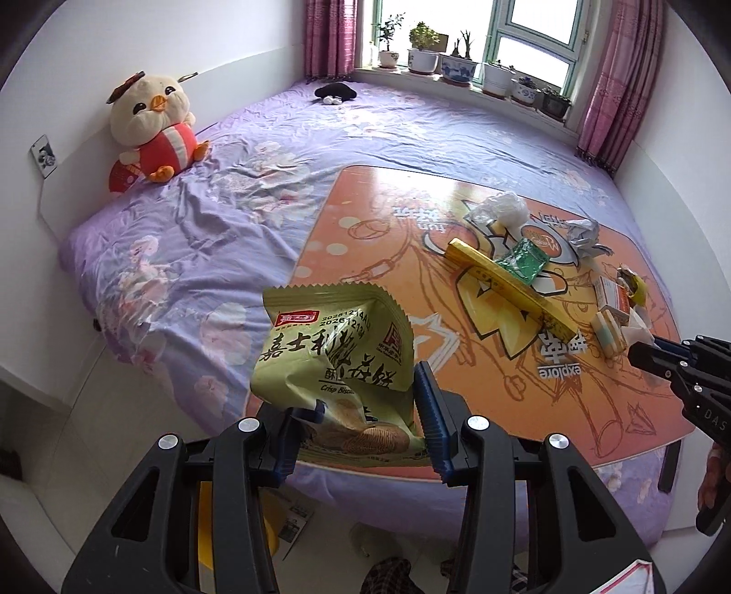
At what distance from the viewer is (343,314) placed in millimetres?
98

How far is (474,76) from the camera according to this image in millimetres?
1270

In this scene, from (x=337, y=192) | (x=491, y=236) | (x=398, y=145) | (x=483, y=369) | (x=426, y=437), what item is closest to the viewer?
(x=426, y=437)

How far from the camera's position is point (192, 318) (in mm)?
481

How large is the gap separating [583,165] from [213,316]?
184.7 cm

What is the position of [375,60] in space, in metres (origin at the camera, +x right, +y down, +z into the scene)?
(0.074, -1.655, 1.403)

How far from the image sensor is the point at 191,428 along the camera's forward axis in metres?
0.79

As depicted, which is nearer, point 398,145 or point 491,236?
point 491,236

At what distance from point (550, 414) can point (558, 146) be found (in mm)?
1733

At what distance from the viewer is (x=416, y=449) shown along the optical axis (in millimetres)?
87

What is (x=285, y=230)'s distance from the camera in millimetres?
668

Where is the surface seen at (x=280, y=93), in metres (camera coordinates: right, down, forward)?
(-0.513, -1.263, 1.312)

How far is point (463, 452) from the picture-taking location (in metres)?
0.07

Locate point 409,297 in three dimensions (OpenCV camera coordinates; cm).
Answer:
(3.9, -0.3, 24.3)

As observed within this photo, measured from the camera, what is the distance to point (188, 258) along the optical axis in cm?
58.1

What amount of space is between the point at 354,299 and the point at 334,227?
0.21 metres

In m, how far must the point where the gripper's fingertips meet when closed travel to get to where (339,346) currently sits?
0.05

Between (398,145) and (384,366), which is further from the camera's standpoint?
(398,145)

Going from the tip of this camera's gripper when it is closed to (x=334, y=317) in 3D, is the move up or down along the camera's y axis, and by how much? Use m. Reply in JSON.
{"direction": "up", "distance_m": 0.029}

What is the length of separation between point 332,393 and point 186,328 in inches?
20.12

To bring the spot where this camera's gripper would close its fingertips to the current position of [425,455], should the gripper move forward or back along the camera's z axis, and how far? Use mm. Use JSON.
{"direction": "back", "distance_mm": 39}

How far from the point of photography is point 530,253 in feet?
0.91

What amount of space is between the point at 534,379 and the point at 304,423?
20.4cm

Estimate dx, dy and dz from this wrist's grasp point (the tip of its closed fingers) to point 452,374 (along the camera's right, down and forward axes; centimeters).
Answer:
(6.7, 2.1, 7.1)

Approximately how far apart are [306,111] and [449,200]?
1.25m

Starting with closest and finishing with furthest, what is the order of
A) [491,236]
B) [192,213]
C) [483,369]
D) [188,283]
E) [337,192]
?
[483,369] → [491,236] → [337,192] → [188,283] → [192,213]

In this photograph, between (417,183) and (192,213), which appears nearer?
(417,183)
